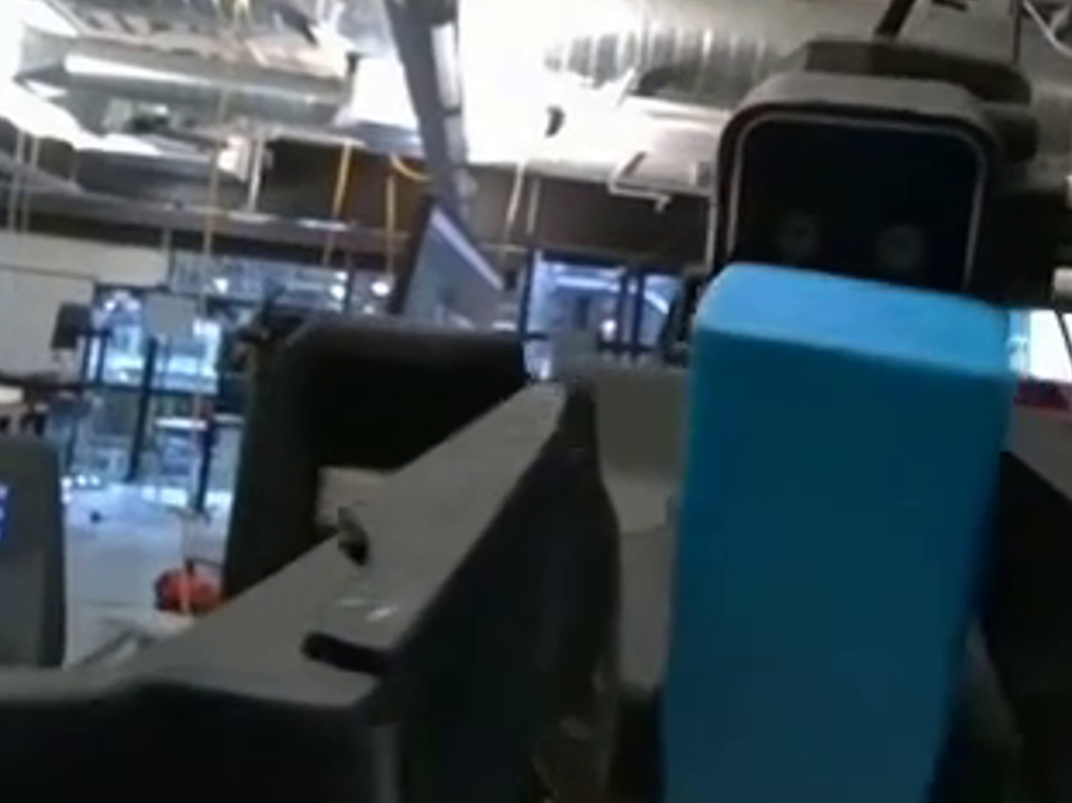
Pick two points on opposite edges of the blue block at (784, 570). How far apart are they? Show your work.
Real span ~ 2.4 cm
Opposite edges: (678, 562), (977, 586)
Span in pixels = sqrt((977 - 678)**2 + (586 - 562)**2) = 300 px
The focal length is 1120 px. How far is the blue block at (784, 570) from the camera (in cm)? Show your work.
Distance = focal length * real span / span in pixels = 1120 * 2.4 / 300 = 9.0 cm
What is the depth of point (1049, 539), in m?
0.09
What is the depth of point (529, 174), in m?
5.36
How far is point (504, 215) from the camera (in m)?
5.32
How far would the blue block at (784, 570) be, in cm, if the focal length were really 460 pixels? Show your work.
Distance = focal length * real span / span in pixels = 460 * 2.4 / 300 = 3.7 cm
